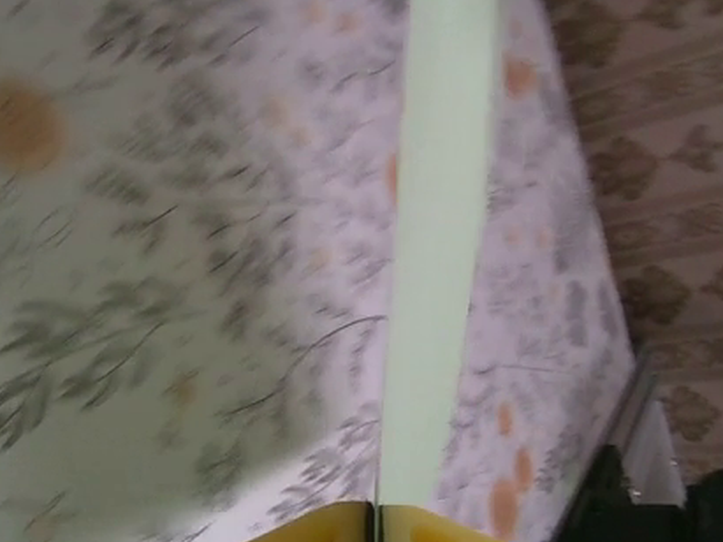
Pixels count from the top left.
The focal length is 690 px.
Question: What's the length of the vector from the point at 521,442 to the point at 333,361? I need it in centimetres. Return JSON.
Answer: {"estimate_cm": 19.8}

Question: How far back from the lens is the point at 463,458? I need it in centimetres. Return JSON.
Answer: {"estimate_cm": 38.2}

Question: How far back from the lens is the point at 333,138? I need it in centimetres. Return JSON.
Answer: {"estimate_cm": 33.4}

Question: If I'm looking through this camera, how far away is the point at 396,73? I need it in centimetres. Return JSON.
Answer: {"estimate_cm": 39.9}

Question: Nearer to camera: the point at 7,36, or the point at 333,361? Return JSON.
Answer: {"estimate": "point at 7,36"}

